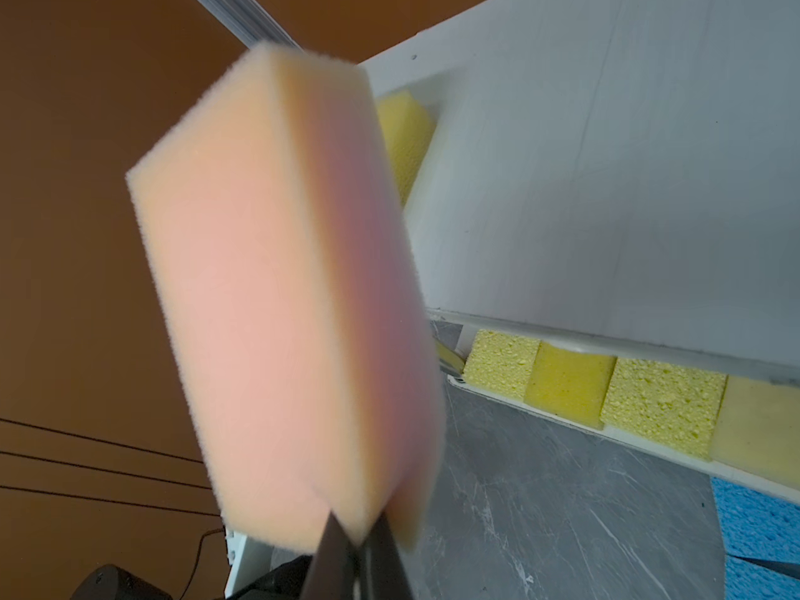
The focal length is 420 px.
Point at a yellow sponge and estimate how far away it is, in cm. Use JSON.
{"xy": [663, 399], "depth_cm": 34.4}
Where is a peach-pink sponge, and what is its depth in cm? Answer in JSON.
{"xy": [264, 194], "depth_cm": 8.2}
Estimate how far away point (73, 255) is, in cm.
55.5
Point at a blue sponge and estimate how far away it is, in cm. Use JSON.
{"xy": [771, 529], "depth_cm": 32.0}
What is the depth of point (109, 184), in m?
0.575
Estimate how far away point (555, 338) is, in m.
0.157
